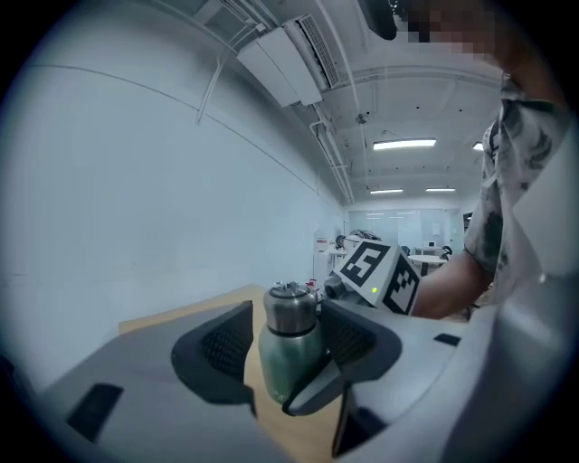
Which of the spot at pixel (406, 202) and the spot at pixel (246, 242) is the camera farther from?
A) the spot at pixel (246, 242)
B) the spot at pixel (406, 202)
B
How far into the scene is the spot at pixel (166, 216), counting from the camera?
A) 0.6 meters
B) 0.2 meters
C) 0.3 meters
A
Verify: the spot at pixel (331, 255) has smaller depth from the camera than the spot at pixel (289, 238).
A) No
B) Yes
A
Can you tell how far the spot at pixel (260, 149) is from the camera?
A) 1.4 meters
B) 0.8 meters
A
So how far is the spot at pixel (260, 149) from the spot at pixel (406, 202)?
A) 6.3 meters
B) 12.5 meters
A
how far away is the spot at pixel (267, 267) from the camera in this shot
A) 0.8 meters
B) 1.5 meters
B
